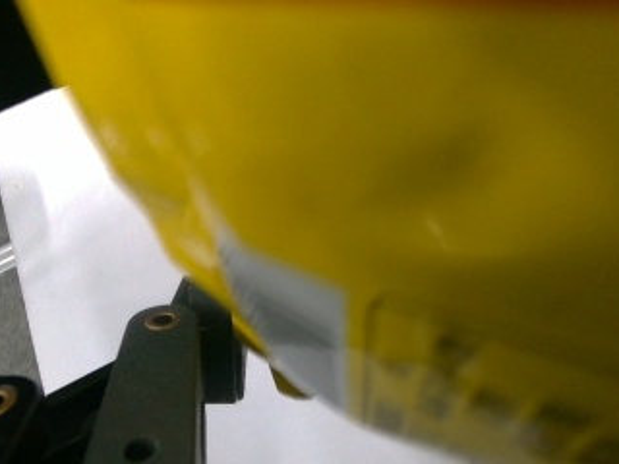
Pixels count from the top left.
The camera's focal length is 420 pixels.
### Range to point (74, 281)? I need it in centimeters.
21.8

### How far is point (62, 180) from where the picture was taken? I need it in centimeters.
26.7

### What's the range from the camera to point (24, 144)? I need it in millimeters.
295

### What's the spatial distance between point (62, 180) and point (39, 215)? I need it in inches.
1.2

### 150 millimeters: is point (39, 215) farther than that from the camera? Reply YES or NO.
YES

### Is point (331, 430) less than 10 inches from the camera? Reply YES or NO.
YES

